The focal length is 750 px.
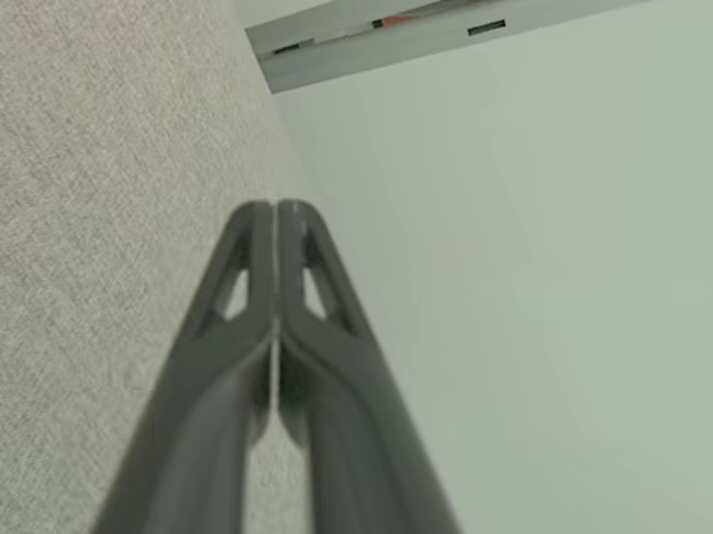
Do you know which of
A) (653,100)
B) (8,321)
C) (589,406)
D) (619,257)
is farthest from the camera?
(589,406)

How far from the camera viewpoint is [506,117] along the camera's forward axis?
2.461 feet

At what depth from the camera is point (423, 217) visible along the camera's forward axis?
83.6cm

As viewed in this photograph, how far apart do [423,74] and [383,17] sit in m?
0.071

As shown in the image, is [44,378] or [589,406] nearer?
[44,378]

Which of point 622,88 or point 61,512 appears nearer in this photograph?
point 61,512

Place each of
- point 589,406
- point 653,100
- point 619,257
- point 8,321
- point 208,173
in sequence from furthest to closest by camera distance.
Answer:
point 589,406, point 619,257, point 653,100, point 208,173, point 8,321

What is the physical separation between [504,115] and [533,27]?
0.094m

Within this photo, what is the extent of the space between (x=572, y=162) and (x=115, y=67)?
59.8 cm

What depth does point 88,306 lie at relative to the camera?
0.732 ft

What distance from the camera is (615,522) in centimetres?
112.2

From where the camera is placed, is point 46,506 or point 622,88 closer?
point 46,506

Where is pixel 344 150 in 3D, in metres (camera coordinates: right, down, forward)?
(-0.012, -0.127, 0.794)

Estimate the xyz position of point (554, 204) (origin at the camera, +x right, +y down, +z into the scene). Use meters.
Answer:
(0.207, -0.068, 0.808)

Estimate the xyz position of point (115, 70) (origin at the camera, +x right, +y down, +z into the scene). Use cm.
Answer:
(-8.8, -7.3, 25.8)

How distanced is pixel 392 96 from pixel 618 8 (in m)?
0.218

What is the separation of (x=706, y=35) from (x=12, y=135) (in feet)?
2.061

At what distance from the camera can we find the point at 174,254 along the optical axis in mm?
279

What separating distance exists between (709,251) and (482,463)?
446 mm

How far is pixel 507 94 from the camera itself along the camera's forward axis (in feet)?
2.406

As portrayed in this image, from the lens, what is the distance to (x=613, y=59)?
69.6 cm

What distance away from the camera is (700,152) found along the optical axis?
725mm

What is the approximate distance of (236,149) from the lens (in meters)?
0.360
